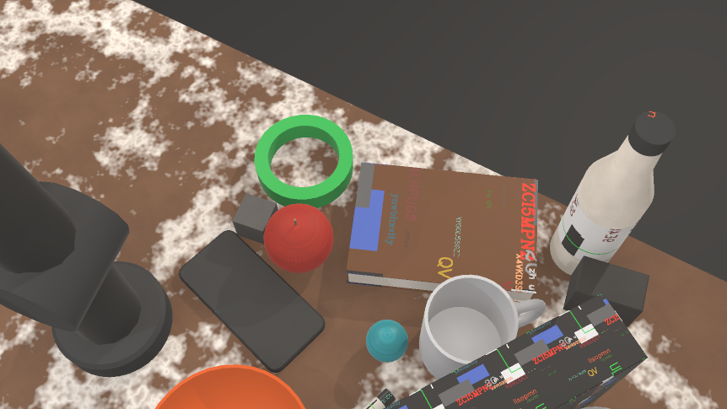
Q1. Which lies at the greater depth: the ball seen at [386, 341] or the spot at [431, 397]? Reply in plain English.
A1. Between the spot at [431, 397] and the ball seen at [386, 341], the one that lies farther from the camera is the ball seen at [386, 341].

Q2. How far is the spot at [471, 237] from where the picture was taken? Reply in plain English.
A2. The scene depth at the spot at [471, 237] is 749mm.

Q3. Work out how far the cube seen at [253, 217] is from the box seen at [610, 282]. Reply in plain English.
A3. The box seen at [610, 282] lies at a distance from the cube seen at [253, 217] of about 349mm.

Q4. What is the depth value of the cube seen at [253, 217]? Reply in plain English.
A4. Looking through the camera, the cube seen at [253, 217] is about 754mm away.

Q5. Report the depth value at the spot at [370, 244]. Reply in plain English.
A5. Relative to the camera, the spot at [370, 244] sits at a depth of 746mm.

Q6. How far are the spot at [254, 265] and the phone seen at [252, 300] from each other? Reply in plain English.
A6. The actual distance between the spot at [254, 265] and the phone seen at [252, 300] is close to 38mm.

